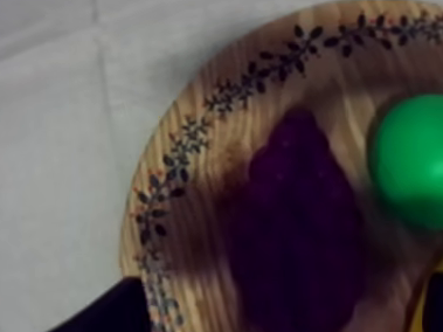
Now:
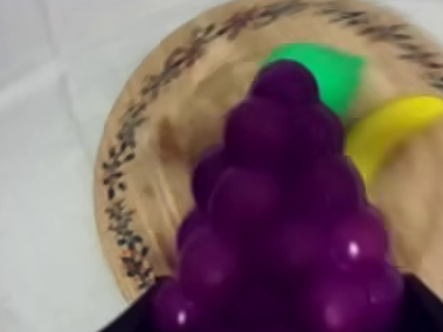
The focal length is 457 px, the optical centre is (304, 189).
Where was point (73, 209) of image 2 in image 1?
[92, 237]
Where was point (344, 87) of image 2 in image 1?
out of view
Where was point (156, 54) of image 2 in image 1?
[238, 48]
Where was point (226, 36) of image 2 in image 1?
[338, 49]
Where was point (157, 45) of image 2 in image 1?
[240, 38]
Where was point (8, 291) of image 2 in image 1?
[2, 311]
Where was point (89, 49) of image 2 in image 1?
[143, 21]
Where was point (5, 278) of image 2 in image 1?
out of view
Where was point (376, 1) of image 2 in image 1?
out of view
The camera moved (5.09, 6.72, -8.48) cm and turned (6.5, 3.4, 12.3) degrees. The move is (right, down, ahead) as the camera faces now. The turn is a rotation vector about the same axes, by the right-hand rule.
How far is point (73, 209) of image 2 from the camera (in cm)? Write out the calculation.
Same point in image 1: (92, 237)
Lens distortion: too large to triangulate
Depth by eye ≈ 31.8 cm
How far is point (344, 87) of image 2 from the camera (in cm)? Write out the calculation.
Same point in image 1: out of view, so can't triangulate
Depth by eye ≈ 29.8 cm
